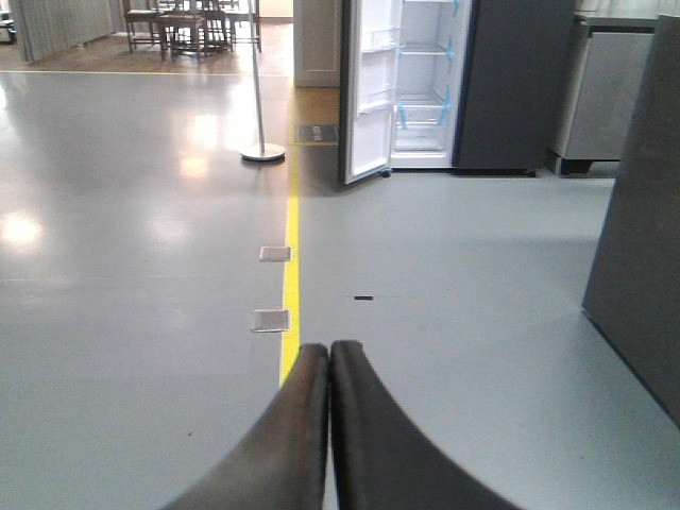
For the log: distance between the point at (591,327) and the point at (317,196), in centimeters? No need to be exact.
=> Roughly 137 cm.
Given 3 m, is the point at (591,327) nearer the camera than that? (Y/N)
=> Y
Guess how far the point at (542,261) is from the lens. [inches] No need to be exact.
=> I'd say 79 in.
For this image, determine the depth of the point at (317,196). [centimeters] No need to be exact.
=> Around 258 cm.
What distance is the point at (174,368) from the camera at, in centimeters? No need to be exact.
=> Depth: 145 cm.
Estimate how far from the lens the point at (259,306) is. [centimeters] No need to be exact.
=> About 172 cm from the camera.
